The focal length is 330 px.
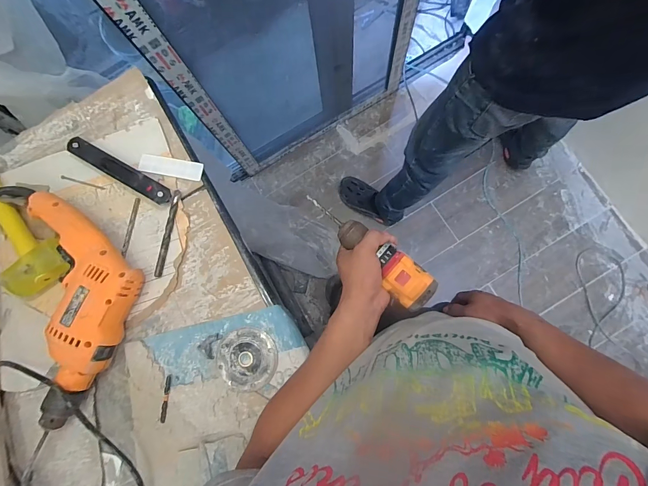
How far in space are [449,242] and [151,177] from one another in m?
1.136

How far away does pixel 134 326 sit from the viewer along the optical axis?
472mm

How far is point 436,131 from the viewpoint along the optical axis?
828mm

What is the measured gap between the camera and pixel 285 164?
1425 mm

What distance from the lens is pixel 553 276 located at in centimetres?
128.9

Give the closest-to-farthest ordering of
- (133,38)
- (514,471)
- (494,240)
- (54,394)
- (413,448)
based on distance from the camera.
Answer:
(514,471) < (413,448) < (54,394) < (133,38) < (494,240)

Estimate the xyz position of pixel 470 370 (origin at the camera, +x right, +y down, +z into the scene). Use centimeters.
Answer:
(13.7, 11.9, 30.8)

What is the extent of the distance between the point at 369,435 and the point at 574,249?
1.410 metres

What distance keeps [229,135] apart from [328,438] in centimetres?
104.4

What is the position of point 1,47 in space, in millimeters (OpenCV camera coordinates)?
(-475, -288, 485)

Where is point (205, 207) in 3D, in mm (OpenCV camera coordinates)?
(-178, -53, 495)

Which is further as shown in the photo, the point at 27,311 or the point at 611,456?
the point at 27,311

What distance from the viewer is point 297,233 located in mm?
1381

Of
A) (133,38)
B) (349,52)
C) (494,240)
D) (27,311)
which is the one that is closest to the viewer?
(27,311)

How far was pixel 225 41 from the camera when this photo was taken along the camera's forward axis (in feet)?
5.578

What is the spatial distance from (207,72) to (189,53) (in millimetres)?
112

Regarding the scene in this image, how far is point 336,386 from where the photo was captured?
1.155 ft

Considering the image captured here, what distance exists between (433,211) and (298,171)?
23.45 inches

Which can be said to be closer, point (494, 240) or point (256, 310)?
point (256, 310)

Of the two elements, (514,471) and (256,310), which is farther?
(256,310)

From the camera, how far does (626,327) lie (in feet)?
4.047

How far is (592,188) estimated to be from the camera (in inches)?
51.99

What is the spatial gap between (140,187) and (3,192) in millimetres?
193
